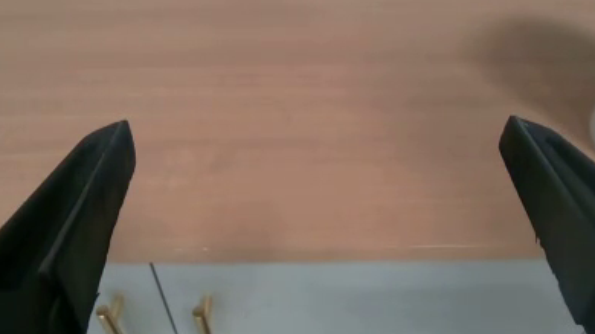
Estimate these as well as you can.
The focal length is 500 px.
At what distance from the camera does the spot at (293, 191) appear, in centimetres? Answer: 38.7 cm.
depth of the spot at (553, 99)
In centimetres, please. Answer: 47.9 cm.
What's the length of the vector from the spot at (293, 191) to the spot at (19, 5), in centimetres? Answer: 46.5 cm.
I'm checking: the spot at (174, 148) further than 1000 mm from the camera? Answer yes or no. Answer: No.
